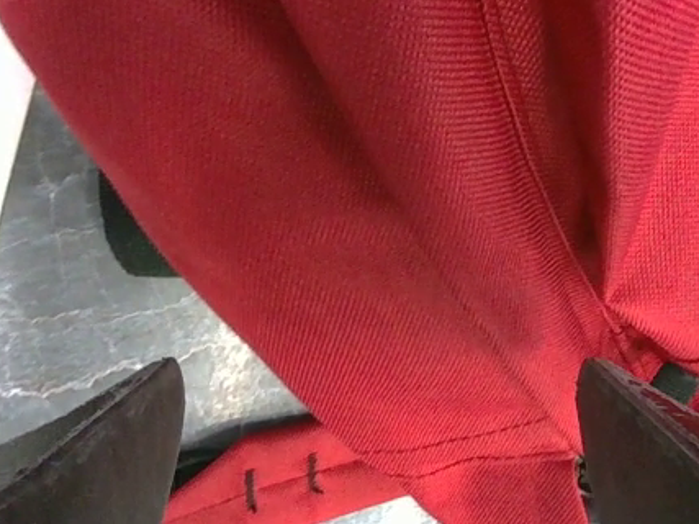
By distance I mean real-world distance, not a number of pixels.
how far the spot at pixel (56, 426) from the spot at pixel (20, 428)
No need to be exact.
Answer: 12 centimeters.
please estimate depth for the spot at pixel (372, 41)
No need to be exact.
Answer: 11 centimeters.
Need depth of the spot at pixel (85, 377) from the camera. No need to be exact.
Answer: 22 centimeters.
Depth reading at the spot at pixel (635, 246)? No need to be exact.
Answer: 15 centimeters.
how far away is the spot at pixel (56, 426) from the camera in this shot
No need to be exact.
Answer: 11 centimeters.
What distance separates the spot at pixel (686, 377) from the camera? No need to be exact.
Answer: 18 centimeters.
